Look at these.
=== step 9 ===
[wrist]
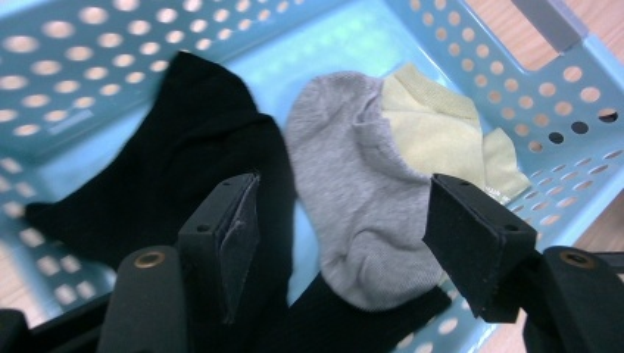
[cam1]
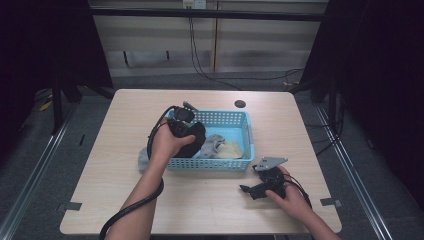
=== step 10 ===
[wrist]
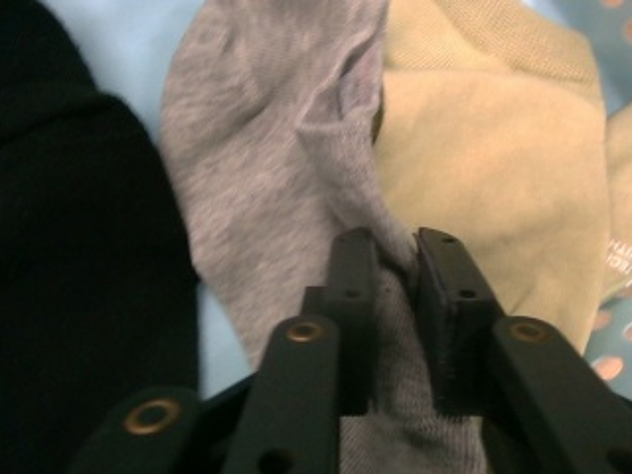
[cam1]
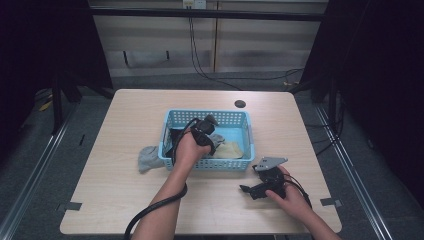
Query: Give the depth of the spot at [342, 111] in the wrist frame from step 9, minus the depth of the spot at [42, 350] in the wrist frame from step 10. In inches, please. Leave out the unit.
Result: 3.8
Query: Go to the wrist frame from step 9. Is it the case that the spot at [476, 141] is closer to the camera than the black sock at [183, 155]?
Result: No.
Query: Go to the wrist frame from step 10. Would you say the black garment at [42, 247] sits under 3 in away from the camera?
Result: No.
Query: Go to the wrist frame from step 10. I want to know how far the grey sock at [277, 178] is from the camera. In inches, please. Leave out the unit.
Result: 4.7
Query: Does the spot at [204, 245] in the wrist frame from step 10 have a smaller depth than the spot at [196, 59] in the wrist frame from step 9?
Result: Yes.
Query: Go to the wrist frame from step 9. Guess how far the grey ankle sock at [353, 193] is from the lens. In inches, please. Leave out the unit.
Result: 7.6
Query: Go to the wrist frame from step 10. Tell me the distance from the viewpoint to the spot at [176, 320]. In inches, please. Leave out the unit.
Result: 4.7
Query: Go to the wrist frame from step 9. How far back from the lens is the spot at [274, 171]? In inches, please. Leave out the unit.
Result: 7.4
